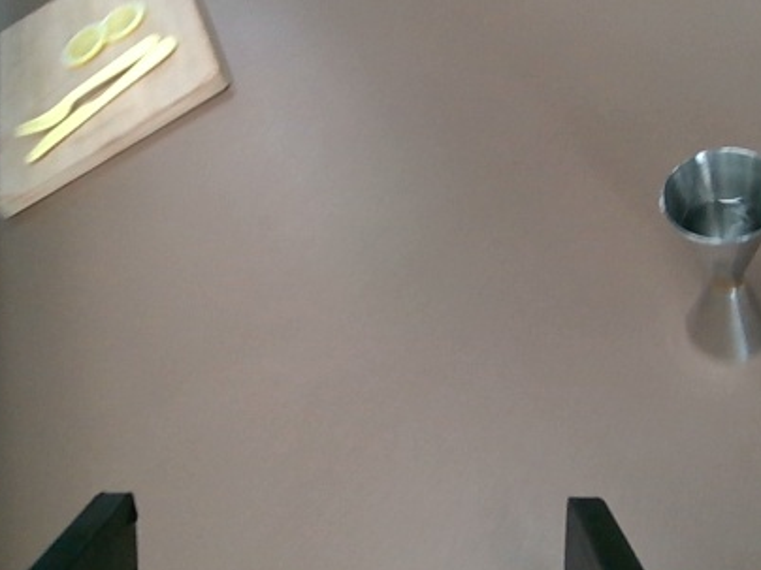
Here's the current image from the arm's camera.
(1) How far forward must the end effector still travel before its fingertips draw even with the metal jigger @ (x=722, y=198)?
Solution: Roughly 164 mm
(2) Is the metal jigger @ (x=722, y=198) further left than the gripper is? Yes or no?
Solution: No
